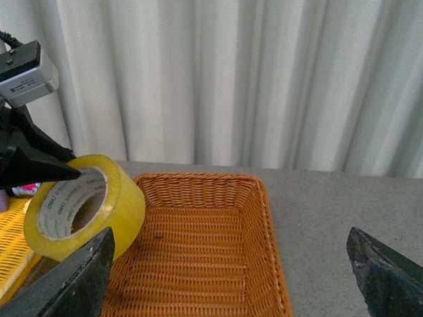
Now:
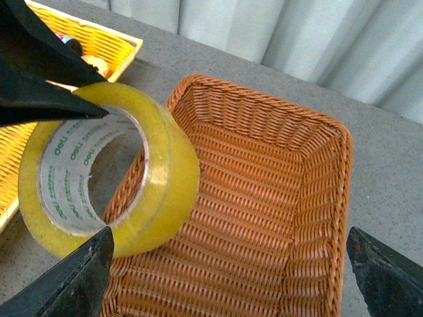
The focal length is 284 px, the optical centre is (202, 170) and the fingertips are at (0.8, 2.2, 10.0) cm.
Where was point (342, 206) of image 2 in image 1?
[268, 223]
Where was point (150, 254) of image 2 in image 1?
[129, 306]
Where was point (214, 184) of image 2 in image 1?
[173, 244]
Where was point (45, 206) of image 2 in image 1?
[43, 233]
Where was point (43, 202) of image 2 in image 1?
[42, 231]
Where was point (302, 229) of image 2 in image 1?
[249, 254]
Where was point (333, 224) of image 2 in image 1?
[266, 236]
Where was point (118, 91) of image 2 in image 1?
[85, 157]
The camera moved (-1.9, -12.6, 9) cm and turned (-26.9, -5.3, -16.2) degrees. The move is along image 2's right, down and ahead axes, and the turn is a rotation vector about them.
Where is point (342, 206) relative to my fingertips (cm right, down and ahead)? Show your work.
Same point in image 1: (268, 223)
Lens distortion: small
Corrected for the turn = (268, 223) rotated by (26.9, 5.3, 16.2) degrees = (298, 109)
Parallax in y = 109 − 206 = -97 px
Pixels from centre = 109 − 170 = -61 px
Depth = (focal length × move down − pixels from centre × move ahead) / parallax = (284 × (-12.6) − (-61) × 9) / (-97) = (-3578.4 − (-549)) / (-97) = -3029.4 / (-97) = 31.2 cm
Right of the camera ≈ 15.6 cm
Down from the camera ≈ 4.0 cm
Offset = (right, down, depth) − fingertips = (15.6, 4.0, 31.2) − (0.8, 2.2, 10.0) = (14.8, 1.8, 21.2) cm
Would the fingertips close on that exact spot? no
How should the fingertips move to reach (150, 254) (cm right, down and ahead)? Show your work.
Same point in image 1: (129, 306)
Lens distortion: small
Corrected for the turn = (129, 306) rotated by (26.9, 5.3, 16.2) degrees = (148, 145)
Parallax in y = 145 − 254 = -109 px
Pixels from centre = 145 − 170 = -25 px
Depth = (focal length × move down − pixels from centre × move ahead) / parallax = (284 × (-12.6) − (-25) × 9) / (-109) = (-3578.4 − (-225)) / (-109) = -3353.4 / (-109) = 30.8 cm
Right of the camera = (x − centre x) × depth / focal length = (150 − 202) × 30.8 / 284 = -5.6 cm
Down from the camera = (y − centre y) × depth / focal length = (254 − 170) × 30.8 / 284 = 9.1 cm
Offset = (right, down, depth) − fingertips = (-5.6, 9.1, 30.8) − (0.8, 2.2, 10.0) = (-6.4, 6.9, 20.8) cm
Would the fingertips close on that exact spot? no
